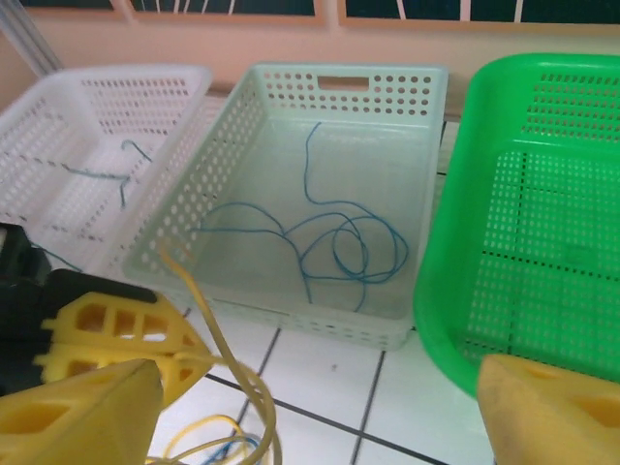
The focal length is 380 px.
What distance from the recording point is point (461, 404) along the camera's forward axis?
0.31 metres

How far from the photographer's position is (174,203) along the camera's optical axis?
1.280 ft

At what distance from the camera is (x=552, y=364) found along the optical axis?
31.1 cm

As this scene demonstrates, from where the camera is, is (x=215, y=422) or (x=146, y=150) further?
(x=146, y=150)

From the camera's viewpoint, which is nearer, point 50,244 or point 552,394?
point 552,394

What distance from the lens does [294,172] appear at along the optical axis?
1.599ft

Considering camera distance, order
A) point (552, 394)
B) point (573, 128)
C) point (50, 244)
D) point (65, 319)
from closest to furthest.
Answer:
point (552, 394)
point (65, 319)
point (573, 128)
point (50, 244)

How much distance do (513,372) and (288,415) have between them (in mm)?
278

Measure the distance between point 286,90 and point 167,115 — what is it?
6.69 inches

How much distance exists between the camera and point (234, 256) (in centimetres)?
42.5

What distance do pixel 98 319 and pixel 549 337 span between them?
342 mm

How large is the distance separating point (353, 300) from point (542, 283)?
176 mm

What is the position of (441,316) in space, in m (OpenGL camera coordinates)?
(0.090, -0.055, -0.262)

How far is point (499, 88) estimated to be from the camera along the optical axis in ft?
1.36

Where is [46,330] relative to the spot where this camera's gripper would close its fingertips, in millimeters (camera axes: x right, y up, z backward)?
(-90, 3, -33)

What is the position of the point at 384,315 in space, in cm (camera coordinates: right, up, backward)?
(6.9, -7.3, -35.7)

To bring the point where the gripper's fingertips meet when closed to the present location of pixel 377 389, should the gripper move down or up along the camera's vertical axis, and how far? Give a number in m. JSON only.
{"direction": "down", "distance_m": 0.095}

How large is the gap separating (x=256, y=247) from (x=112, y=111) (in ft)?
1.08

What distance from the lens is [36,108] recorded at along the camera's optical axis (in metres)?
0.51

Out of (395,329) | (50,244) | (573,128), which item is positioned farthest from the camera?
(50,244)

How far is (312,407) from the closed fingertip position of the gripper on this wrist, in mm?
254

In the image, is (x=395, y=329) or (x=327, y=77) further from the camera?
(x=327, y=77)

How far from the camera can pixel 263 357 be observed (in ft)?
1.16

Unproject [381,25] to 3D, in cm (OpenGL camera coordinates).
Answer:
(9.0, 26.5, -47.8)

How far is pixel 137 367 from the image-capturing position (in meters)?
0.09

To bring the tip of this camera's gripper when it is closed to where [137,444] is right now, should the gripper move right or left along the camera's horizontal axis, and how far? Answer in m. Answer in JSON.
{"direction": "left", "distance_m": 0.041}

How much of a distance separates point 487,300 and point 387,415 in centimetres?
13.9
